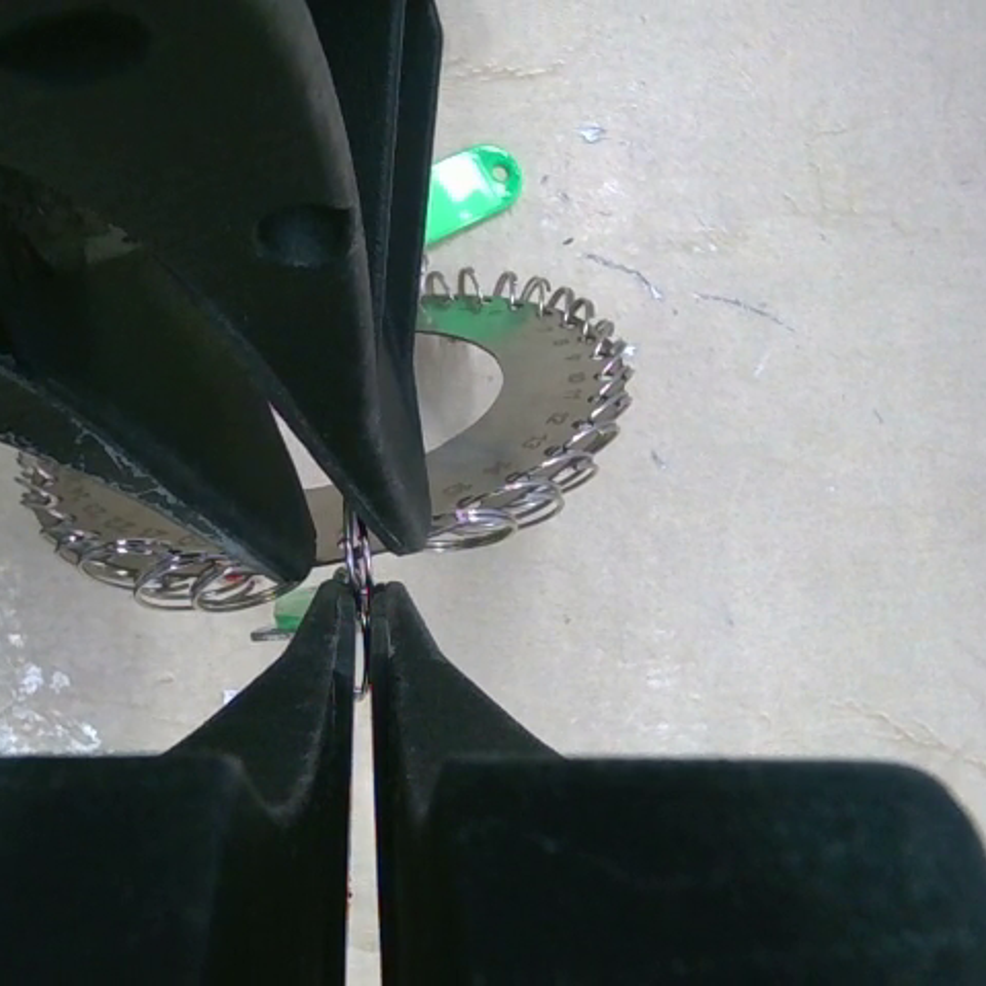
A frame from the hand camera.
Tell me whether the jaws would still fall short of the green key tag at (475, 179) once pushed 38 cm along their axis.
no
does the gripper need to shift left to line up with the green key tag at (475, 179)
no
